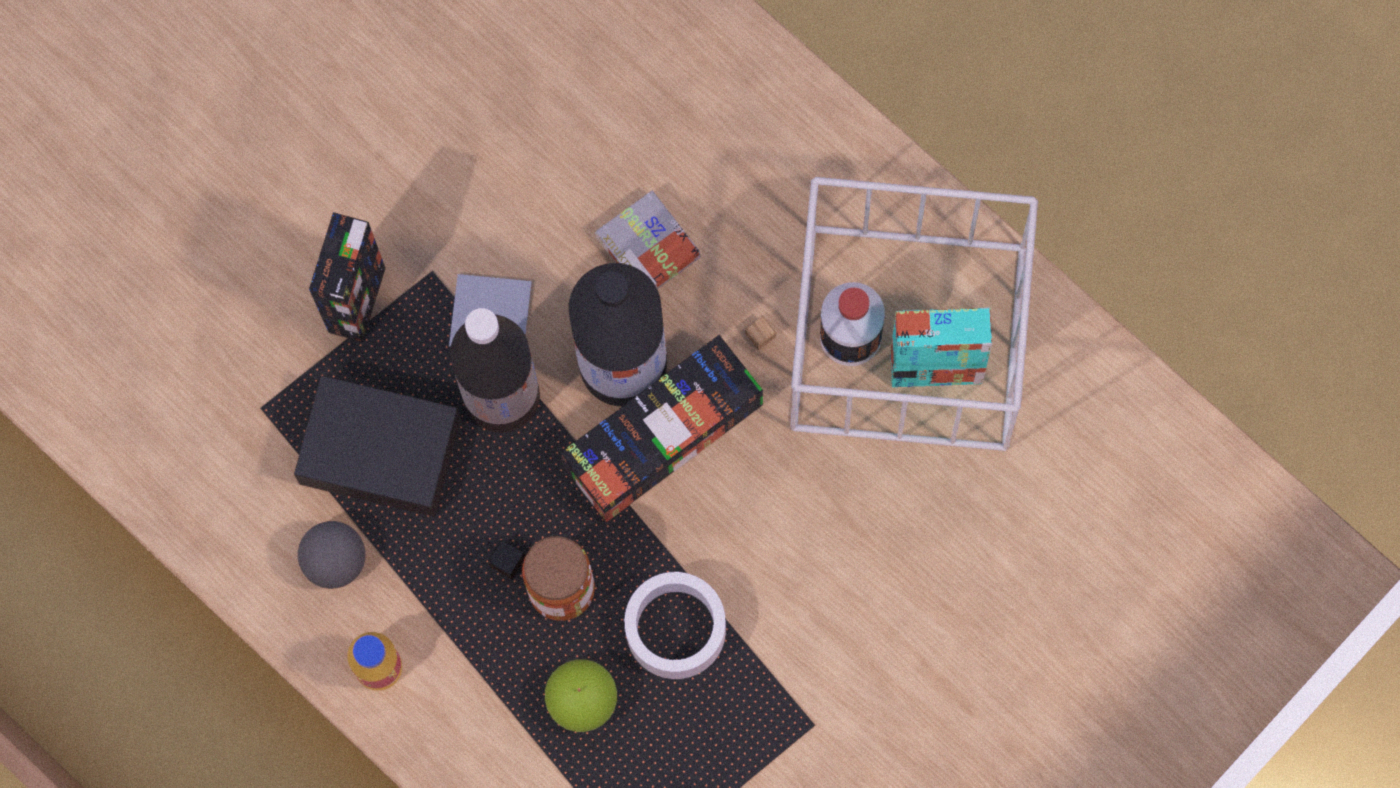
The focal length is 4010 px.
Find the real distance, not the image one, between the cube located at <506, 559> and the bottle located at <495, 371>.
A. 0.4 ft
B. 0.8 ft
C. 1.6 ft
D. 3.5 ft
B
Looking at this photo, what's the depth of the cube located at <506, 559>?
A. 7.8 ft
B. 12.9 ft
B
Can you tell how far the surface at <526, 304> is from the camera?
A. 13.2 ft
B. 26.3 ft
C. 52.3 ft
A
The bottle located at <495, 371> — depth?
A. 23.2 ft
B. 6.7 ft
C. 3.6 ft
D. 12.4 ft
D
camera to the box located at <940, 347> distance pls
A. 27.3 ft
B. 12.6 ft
B
